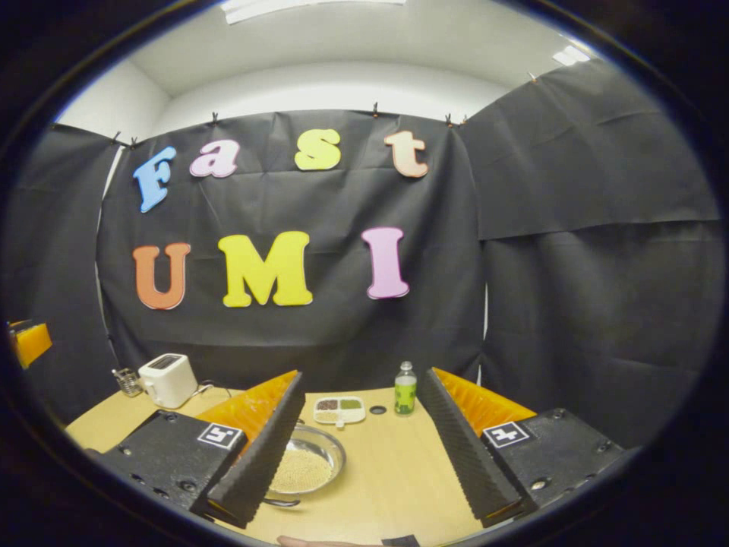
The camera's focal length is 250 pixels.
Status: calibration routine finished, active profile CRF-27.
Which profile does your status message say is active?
The active profile is CRF-27.

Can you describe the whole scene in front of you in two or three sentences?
A light wooden table holds a white toaster, a divided dish, a metal pan of pale grains and a bottle, with my two gripper jaws reaching in over it. Behind the table, black fabric covers the walls and carries colourful letters spelling 'Fast UMI'.

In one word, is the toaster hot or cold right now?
Unknown

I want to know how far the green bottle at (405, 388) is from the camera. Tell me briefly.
The camera sees the green bottle at (405, 388) at a depth of 60.3 centimetres.

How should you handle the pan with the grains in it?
Grip it firmly and keep it level so the grains don't spill.

